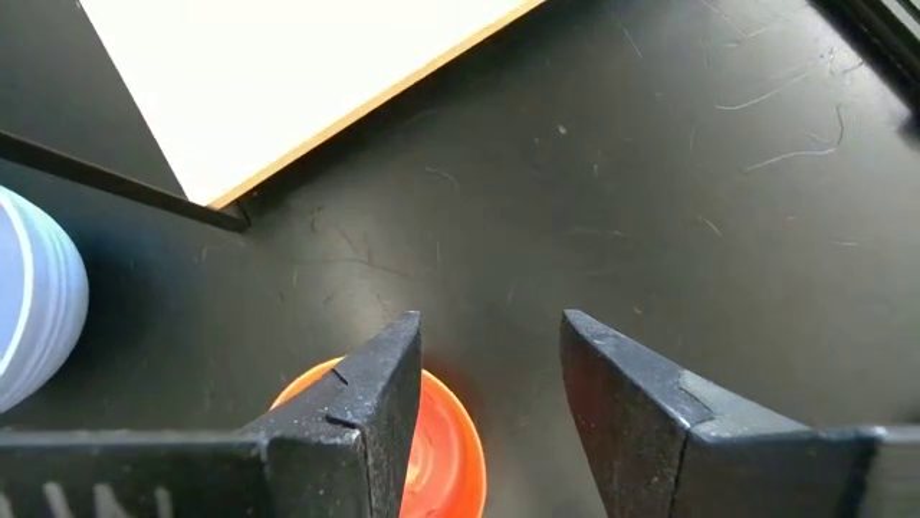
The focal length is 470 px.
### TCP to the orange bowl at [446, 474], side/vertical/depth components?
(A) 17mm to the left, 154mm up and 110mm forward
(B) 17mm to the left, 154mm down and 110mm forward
(B) 17mm to the left, 154mm down and 110mm forward

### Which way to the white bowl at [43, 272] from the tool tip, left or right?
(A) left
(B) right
(A) left

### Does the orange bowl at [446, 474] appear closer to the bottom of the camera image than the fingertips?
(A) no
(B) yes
(B) yes

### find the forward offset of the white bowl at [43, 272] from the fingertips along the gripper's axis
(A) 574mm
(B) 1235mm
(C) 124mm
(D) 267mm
(C) 124mm

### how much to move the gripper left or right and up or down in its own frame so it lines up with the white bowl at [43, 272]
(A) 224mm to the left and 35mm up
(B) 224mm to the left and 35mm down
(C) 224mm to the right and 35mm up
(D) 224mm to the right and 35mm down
(B) 224mm to the left and 35mm down

